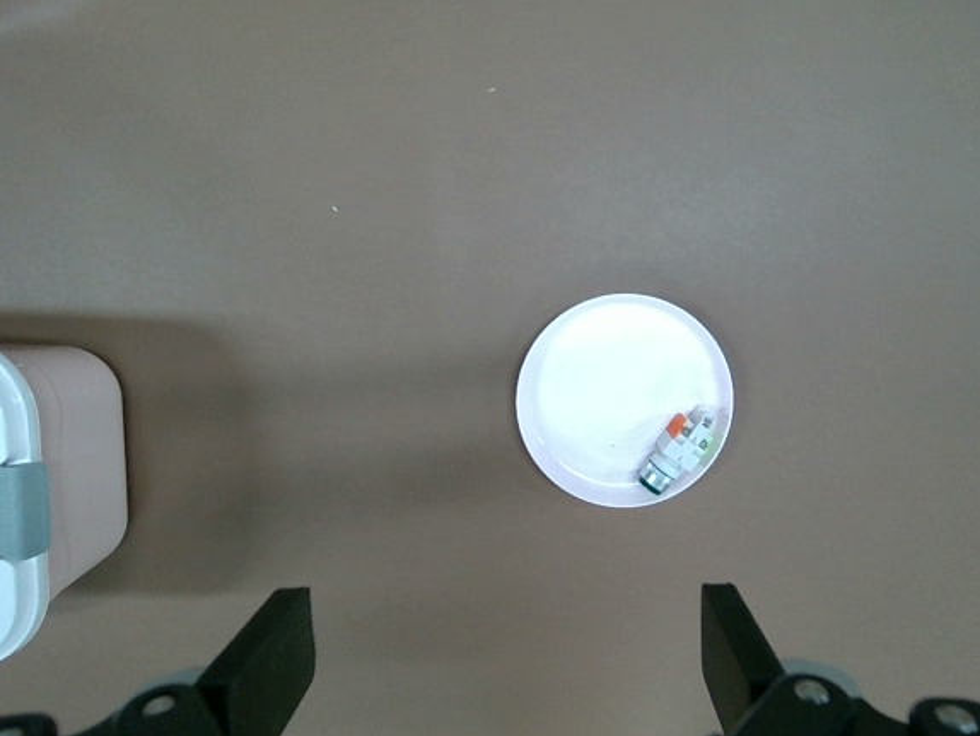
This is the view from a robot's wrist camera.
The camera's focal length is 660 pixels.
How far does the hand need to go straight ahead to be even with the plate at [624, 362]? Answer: around 41.2 cm
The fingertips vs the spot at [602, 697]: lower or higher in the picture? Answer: higher
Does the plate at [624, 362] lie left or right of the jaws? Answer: right
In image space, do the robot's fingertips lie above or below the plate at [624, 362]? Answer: below
